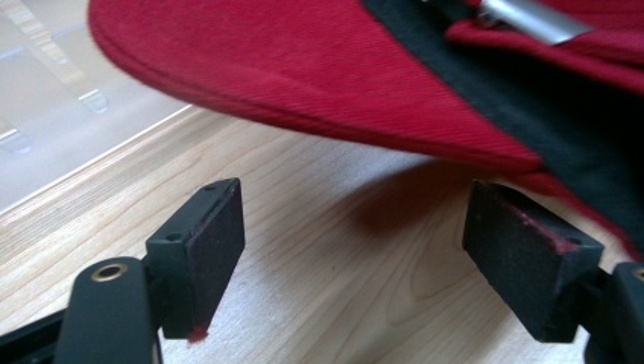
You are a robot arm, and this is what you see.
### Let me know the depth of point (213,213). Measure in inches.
The camera is 3.2 in from point (213,213).

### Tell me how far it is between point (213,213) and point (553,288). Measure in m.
Just about 0.079 m.

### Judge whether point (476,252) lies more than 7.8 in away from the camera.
no

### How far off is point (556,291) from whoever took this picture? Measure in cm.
7.0 cm.

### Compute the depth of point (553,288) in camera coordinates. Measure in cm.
It's about 7.0 cm away.

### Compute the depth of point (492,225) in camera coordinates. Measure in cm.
8.9 cm from the camera.

